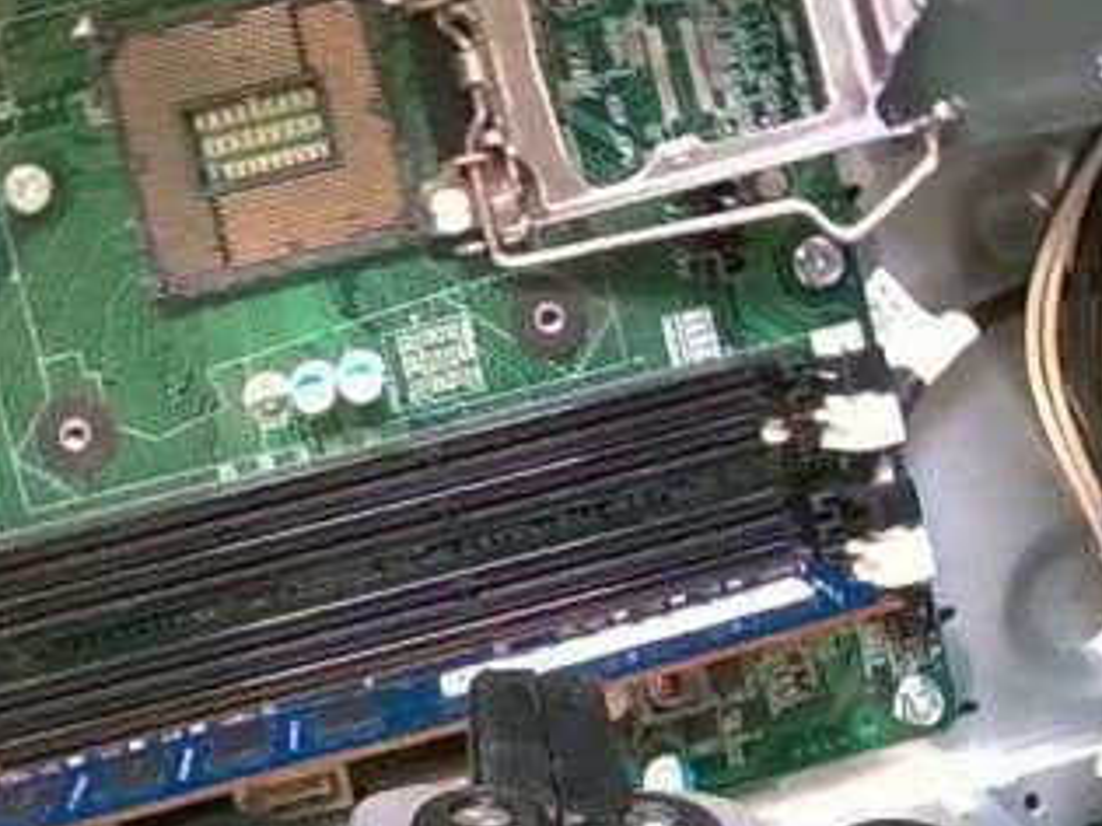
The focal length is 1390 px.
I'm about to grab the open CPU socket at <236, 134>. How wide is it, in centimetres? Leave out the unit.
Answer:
3.9
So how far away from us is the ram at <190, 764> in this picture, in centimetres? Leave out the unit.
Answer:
19.3
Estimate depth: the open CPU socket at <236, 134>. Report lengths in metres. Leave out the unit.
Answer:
0.211
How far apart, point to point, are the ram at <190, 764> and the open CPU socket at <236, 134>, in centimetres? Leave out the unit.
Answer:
9.2
